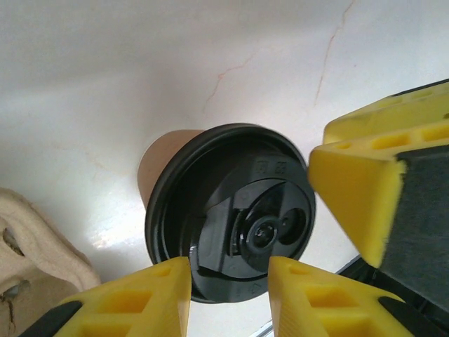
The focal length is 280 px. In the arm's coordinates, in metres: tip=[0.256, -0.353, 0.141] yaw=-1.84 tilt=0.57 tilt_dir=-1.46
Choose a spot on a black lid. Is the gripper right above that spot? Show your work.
Black lid: pixel (231, 205)
Going straight down, the gripper lands at: (208, 249)
Error right in the image ≈ 0.011 m
Error up in the image ≈ 0.017 m
Image right, in the arm's axes = (cos(yaw), sin(yaw)) = (cos(-1.84), sin(-1.84)) = (-0.266, -0.964)
Image up, in the arm's axes = (-sin(yaw), cos(yaw)) = (0.964, -0.266)
Move = error right × image right + error up × image up = 0.011 × (-0.266, -0.964) + 0.017 × (0.964, -0.266) = (0.013, -0.015) m
Target = tip + move = (0.256, -0.353) + (0.013, -0.015) = (0.269, -0.368) m
Length of the move = √(0.013² + (-0.015)²) = 0.01985 m
Lined up (within 0.02 m)? 0.01985 < 0.02, so yes
